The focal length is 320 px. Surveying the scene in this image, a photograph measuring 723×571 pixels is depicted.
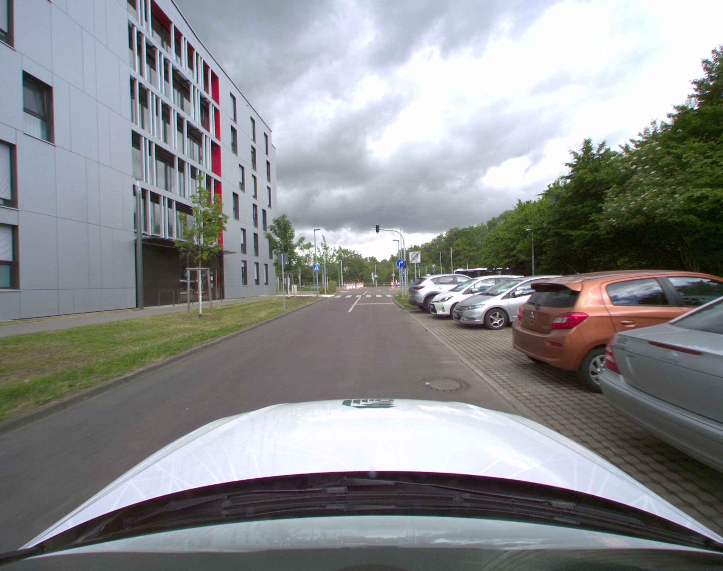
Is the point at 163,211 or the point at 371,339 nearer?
the point at 371,339

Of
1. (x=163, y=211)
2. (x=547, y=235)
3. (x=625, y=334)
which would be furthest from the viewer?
(x=163, y=211)

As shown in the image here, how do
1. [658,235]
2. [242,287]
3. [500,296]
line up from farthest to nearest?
[242,287] > [658,235] > [500,296]

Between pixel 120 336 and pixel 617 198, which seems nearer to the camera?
pixel 120 336

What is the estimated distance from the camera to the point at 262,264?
3199 cm

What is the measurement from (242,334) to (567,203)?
50.1 ft

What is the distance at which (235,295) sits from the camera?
1035 inches

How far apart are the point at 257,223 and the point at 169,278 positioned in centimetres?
1383

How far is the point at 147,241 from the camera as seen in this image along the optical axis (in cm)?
1659

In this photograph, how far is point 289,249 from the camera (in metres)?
23.5

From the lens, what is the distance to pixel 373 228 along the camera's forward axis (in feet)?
85.5

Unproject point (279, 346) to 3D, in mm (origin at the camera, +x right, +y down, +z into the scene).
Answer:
(-1927, 1417, 7462)

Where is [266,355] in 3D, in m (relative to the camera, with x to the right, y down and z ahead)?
(-1.99, 1.44, 6.67)

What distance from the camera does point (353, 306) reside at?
19060 mm

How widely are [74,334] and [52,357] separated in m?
2.01

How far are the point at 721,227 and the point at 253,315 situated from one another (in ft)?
55.3

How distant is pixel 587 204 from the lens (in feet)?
47.5

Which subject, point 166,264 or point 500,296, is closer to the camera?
point 500,296

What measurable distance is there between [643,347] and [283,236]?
23057 mm

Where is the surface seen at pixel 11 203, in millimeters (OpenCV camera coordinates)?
(-12302, -2856, 11175)

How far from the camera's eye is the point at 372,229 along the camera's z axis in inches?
1025

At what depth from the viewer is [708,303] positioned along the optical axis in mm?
2700

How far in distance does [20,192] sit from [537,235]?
23.3m
